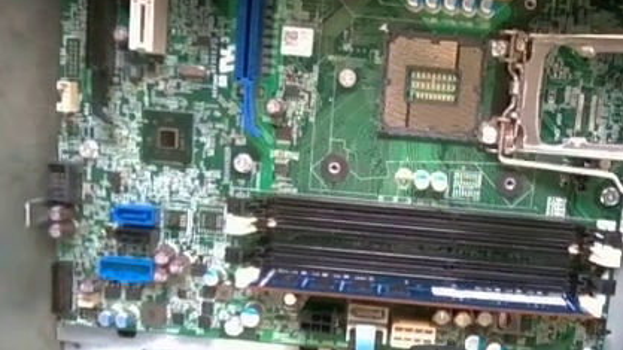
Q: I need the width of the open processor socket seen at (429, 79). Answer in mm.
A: I'd estimate 40 mm.
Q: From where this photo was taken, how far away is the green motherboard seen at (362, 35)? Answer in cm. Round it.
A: Depth: 24 cm.
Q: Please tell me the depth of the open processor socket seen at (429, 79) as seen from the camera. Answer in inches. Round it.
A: I'd say 10 in.
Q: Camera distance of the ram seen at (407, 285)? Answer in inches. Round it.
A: Close to 10 in.
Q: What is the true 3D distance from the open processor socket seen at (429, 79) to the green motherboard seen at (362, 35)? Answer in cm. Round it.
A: ~3 cm
